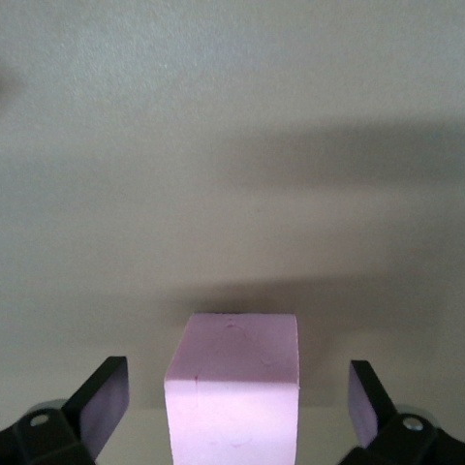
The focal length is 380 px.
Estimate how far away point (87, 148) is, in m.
0.198
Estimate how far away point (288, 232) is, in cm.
20.9
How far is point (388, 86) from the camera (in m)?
0.182
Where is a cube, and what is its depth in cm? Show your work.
Pixel: (233, 387)
Endpoints: (165, 389), (298, 389)
Size in the image = 298 - 165 = 133 px
Real size ≈ 6.3 cm
Depth = focal length × real size / size in the image = 380 × 6.3 / 133 = 18.0 cm
